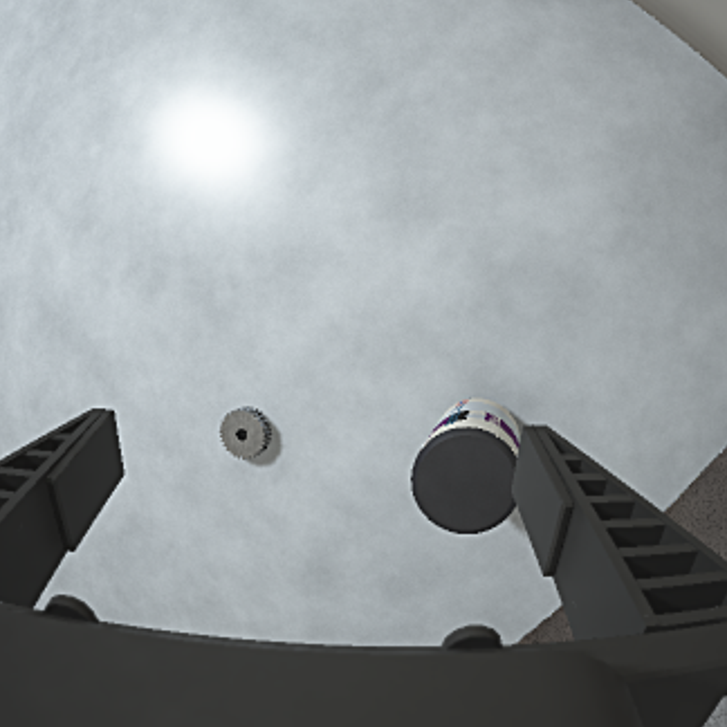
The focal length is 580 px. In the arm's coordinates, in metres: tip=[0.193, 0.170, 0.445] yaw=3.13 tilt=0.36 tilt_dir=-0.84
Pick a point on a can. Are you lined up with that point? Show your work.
Can: at (467, 467)
Spot straight below the gripper: (466, 342)
Error right in the picture ≈ 0.014 m
Error up in the picture ≈ -0.065 m
Picture right, in the arm's axes = (cos(yaw), sin(yaw)) = (cos(3.13), sin(3.13)) = (-1.000, 0.012)
Picture up, in the arm's axes = (-sin(yaw), cos(yaw)) = (-0.012, -1.000)
Move = error right × picture right + error up × picture up = 0.014 × (-1.000, 0.012) + (-0.065) × (-0.012, -1.000) = (-0.013, 0.065) m
Goal = tip + move = (0.193, 0.170) + (-0.013, 0.065) = (0.180, 0.235) m
Length of the move = √((-0.013)² + 0.065²) = 0.066 m
Lined up (within 0.02 m)? 0.066 ≥ 0.02, so no
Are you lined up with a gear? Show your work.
Gear: at (238, 427)
Spot straight below the gripper: (466, 342)
Error right in the picture ≈ -0.182 m
Error up in the picture ≈ -0.079 m
Picture right, in the arm's axes = (cos(yaw), sin(yaw)) = (cos(3.13), sin(3.13)) = (-1.000, 0.012)
Picture up, in the arm's axes = (-sin(yaw), cos(yaw)) = (-0.012, -1.000)
Move = error right × picture right + error up × picture up = -0.182 × (-1.000, 0.012) + (-0.079) × (-0.012, -1.000) = (0.183, 0.077) m
Goal = tip + move = (0.193, 0.170) + (0.183, 0.077) = (0.376, 0.247) m
Length of the move = √(0.183² + 0.077²) = 0.199 m
Lined up (within 0.02 m)? 0.199 ≥ 0.02, so no
